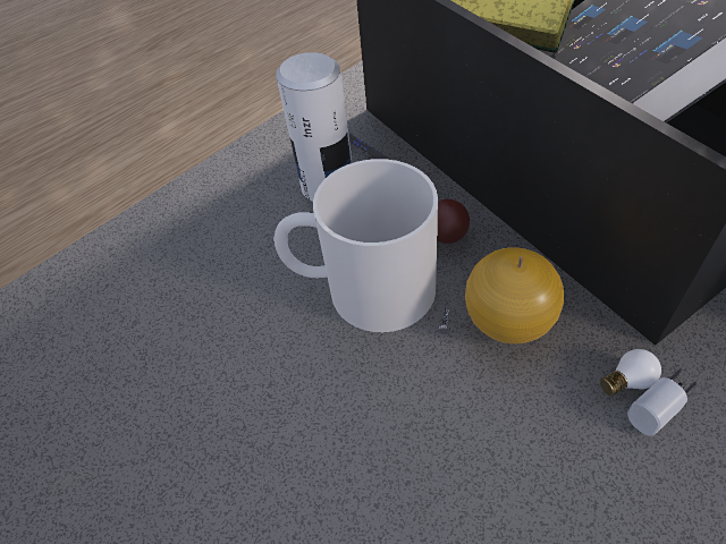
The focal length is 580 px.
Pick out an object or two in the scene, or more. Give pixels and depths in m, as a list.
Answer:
- charger (658, 405): 0.375 m
- bulb (633, 372): 0.399 m
- mug (372, 271): 0.409 m
- ball (452, 221): 0.494 m

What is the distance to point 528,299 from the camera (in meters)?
0.402

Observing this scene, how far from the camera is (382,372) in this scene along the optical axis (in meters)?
0.445

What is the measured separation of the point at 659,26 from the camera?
414mm

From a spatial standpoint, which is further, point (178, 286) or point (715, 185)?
point (178, 286)

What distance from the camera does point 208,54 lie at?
2247 mm

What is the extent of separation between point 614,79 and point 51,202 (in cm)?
175.1

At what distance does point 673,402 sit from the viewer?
377 millimetres

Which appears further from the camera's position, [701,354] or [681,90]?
[701,354]

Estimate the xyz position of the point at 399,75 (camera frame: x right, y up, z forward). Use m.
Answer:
(0.036, 0.193, 0.565)

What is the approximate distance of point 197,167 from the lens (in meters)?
0.619

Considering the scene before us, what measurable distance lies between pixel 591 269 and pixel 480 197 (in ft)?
0.443

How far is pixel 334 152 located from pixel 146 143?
1.584 metres

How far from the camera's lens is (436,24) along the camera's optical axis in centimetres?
47.8

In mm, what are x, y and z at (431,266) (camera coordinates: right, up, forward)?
(53, 4, 441)

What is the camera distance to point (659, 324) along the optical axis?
1.386ft

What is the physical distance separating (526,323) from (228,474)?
233 millimetres

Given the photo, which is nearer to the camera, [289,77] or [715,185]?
[715,185]
